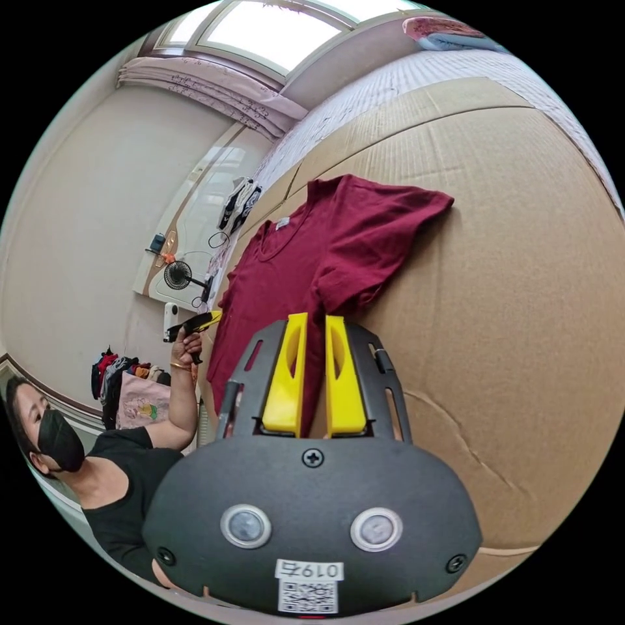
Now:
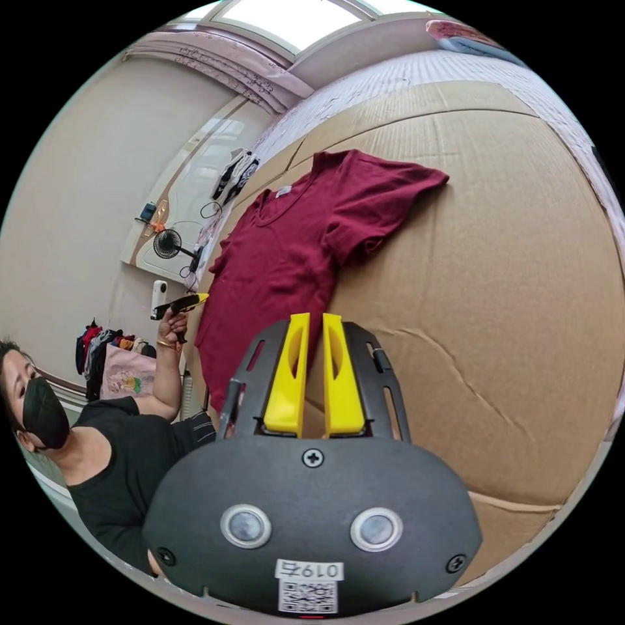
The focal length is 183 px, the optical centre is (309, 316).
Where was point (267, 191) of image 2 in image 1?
[268, 223]
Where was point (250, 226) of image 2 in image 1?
[254, 260]
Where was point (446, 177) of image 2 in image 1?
[451, 200]
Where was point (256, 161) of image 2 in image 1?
[258, 189]
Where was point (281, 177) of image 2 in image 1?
[280, 207]
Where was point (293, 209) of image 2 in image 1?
[292, 243]
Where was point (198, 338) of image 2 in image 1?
[210, 373]
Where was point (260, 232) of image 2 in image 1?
[262, 267]
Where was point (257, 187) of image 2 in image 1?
[259, 217]
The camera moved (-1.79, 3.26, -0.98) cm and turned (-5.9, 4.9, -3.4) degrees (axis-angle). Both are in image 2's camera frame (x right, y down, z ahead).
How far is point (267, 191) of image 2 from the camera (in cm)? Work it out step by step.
Match in image 1: (268, 223)
Lens distortion: too large to triangulate
Depth by eye: about 41.0 cm
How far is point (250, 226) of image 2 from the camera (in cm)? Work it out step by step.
Match in image 1: (254, 260)
Lens distortion: too large to triangulate
Depth by eye: about 41.6 cm
